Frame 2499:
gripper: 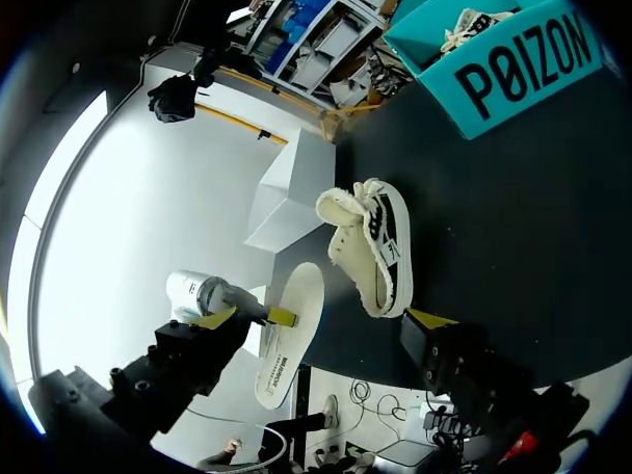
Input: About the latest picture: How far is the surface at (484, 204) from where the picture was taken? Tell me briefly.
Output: Depth: 23.9 centimeters.
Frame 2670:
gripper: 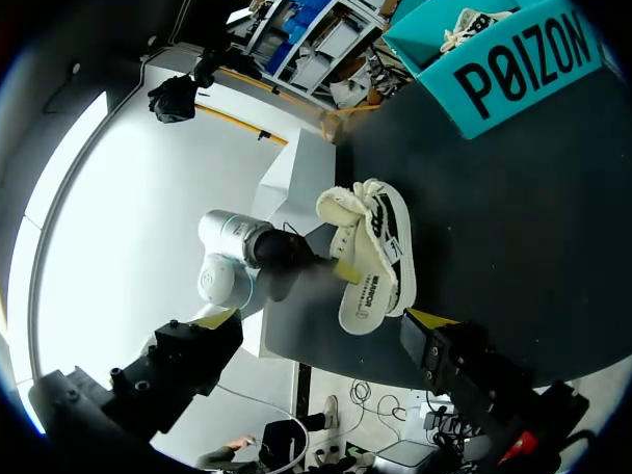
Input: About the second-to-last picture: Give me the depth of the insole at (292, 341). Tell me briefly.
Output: Roughly 28.9 centimeters.
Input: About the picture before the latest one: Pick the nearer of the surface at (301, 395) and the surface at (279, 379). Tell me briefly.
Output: It's the surface at (279, 379).
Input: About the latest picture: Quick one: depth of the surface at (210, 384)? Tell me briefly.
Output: I'd say 7.2 centimeters.
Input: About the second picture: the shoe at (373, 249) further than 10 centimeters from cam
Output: yes
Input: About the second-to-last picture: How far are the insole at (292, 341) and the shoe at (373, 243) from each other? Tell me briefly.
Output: approx 18.1 centimeters
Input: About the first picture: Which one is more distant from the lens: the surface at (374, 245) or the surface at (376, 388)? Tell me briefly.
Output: That's the surface at (376, 388).
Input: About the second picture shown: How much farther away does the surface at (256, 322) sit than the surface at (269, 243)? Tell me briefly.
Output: About 89.9 centimeters.
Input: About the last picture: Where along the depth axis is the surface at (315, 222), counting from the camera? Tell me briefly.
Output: It's 62.1 centimeters away.
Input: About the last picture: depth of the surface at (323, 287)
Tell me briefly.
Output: 53.0 centimeters, roughly.
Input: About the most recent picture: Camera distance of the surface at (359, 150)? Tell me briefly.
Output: The surface at (359, 150) sits about 57.2 centimeters away.
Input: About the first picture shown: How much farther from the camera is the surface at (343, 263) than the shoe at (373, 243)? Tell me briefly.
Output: 6.4 centimeters more distance.
